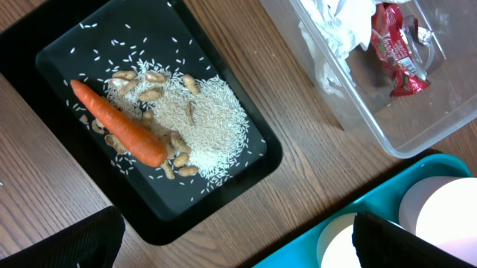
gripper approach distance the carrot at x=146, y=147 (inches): 6
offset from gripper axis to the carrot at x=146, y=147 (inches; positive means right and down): [-4, 2]
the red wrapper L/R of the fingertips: right
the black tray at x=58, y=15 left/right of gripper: left
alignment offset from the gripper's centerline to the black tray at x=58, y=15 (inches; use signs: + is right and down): [-7, -3]
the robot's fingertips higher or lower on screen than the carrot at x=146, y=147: lower
